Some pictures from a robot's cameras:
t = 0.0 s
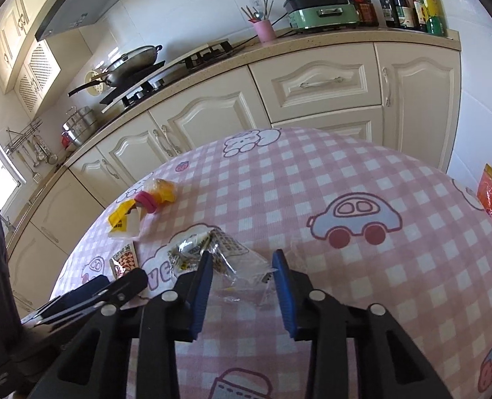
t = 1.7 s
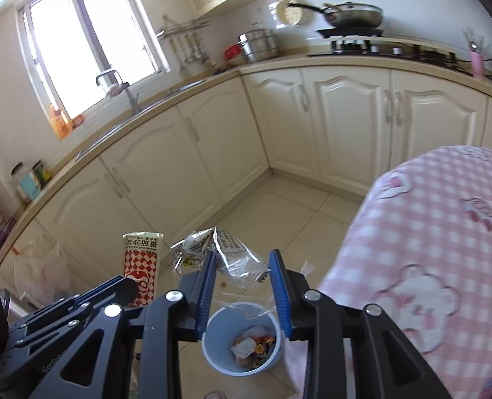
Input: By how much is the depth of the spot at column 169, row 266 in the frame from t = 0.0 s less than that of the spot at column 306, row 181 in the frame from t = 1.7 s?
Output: 1.136 metres
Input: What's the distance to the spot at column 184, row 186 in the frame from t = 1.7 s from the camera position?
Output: around 1.070 metres
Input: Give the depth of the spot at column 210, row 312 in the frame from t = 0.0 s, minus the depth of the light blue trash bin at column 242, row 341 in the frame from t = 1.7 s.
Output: -0.540 metres
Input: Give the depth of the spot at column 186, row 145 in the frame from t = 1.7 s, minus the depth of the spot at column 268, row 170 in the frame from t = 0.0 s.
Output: 0.788 metres
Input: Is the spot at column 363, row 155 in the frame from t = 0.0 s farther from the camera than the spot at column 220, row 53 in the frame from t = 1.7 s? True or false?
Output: false
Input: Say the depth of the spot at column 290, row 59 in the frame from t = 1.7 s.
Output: around 0.808 metres
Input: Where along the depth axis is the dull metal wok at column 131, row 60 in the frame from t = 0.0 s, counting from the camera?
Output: around 0.722 metres
